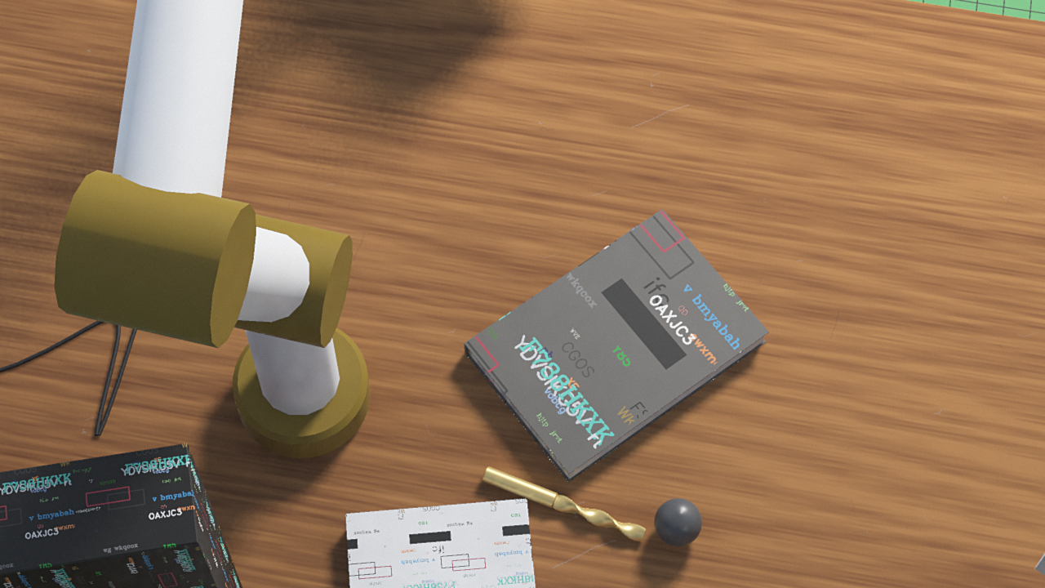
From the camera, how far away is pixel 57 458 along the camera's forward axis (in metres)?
1.45

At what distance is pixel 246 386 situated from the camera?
143.6 cm

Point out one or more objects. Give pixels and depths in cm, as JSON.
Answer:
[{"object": "ball", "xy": [678, 522], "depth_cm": 140.0}]

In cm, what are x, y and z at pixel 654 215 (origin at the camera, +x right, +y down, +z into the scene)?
(9.5, -5.7, 151.4)

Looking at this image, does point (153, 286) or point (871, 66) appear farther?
point (871, 66)

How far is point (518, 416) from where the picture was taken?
1465 millimetres

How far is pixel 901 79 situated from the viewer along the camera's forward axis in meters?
1.58

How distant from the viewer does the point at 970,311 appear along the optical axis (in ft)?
4.93

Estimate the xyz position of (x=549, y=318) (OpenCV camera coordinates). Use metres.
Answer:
(0.019, 0.018, 1.478)

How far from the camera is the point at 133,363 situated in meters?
1.48

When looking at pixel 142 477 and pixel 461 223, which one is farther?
pixel 461 223

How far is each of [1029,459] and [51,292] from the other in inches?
27.65

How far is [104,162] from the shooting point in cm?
154.8

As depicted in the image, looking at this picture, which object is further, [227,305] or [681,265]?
[681,265]

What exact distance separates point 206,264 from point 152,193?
0.05m

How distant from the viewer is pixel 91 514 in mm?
1117

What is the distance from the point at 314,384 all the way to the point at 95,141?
30.0cm

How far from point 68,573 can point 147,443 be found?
1.109 feet
